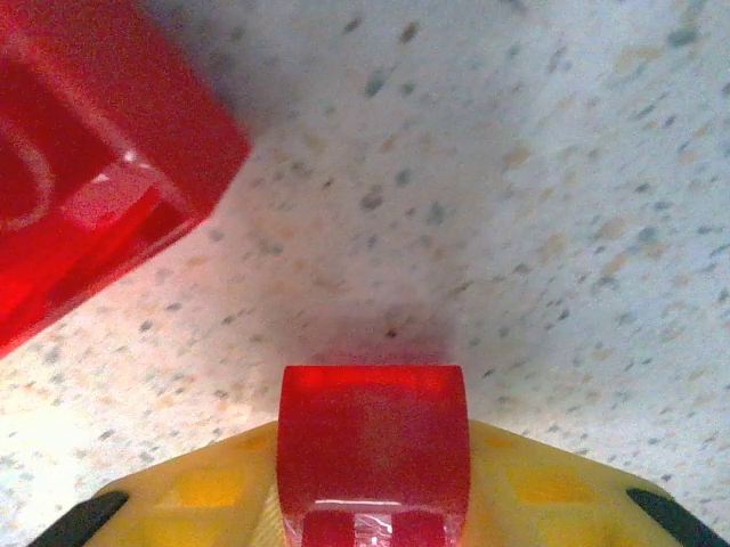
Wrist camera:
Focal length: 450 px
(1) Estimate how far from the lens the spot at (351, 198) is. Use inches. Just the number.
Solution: 2.6
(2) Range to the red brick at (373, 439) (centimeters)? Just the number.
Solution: 7.0
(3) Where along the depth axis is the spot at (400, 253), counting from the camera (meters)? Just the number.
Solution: 0.072
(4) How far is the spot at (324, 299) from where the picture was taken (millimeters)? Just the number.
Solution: 78
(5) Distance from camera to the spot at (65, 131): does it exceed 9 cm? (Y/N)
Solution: N
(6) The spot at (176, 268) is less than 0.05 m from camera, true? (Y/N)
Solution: N
